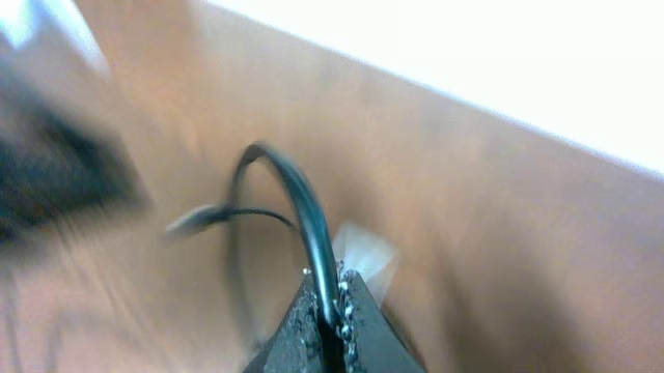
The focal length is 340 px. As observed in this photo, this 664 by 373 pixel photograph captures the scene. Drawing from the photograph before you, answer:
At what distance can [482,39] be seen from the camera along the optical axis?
0.477m

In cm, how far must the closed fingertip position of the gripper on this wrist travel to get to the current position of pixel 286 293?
26.2

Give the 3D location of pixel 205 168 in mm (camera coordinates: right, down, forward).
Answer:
(-168, -23, 458)

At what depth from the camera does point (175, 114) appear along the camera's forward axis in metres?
0.538

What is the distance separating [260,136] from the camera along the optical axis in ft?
1.657

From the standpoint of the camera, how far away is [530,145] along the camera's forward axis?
1.636 ft

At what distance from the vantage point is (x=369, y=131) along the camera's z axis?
51.6 centimetres

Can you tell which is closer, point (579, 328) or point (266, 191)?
point (579, 328)

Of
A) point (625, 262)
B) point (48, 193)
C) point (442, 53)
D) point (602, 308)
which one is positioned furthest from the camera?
point (442, 53)

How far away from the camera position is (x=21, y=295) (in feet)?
1.104

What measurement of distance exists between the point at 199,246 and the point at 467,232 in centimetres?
30.9

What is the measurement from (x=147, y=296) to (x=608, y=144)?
604 mm

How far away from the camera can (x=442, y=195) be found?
1.418 ft

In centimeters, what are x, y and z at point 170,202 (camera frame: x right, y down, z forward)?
(-19.8, 2.2, 41.9)

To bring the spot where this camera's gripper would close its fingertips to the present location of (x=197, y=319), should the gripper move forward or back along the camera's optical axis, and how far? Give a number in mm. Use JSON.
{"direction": "forward", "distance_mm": 228}

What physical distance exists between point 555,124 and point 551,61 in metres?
0.095

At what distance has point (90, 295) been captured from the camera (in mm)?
336

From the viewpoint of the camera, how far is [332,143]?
0.496m

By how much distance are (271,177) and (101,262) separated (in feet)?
0.700

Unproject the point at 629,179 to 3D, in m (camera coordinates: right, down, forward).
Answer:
(0.409, -0.007, 0.454)

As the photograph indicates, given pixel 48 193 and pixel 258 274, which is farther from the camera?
pixel 258 274

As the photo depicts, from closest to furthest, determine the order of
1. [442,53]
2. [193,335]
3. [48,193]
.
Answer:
1. [48,193]
2. [193,335]
3. [442,53]

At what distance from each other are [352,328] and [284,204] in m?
0.354

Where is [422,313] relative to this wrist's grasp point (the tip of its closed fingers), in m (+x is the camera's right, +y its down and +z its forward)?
(0.093, 0.092, 0.235)

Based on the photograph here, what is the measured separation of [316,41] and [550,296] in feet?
1.892

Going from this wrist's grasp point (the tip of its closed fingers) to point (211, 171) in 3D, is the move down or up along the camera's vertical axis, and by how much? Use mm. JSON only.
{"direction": "up", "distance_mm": 53}
